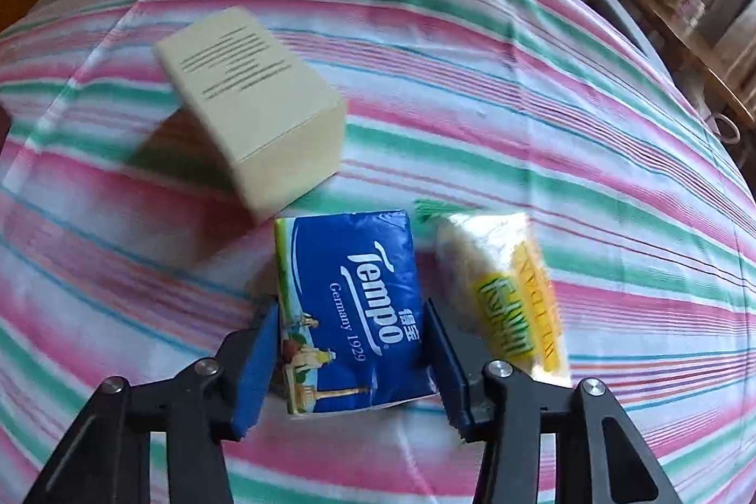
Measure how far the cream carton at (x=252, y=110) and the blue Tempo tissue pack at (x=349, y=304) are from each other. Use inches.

roughly 2.8 in

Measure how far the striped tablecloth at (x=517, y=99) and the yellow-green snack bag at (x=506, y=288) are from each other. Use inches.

roughly 5.0 in

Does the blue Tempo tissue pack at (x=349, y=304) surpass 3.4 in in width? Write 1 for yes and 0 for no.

0

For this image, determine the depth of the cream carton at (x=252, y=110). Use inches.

Close to 4.1 in.

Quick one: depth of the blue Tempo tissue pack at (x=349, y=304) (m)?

It's 0.099 m away.

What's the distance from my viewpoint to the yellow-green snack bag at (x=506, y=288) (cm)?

The camera is 10.4 cm from the yellow-green snack bag at (x=506, y=288).

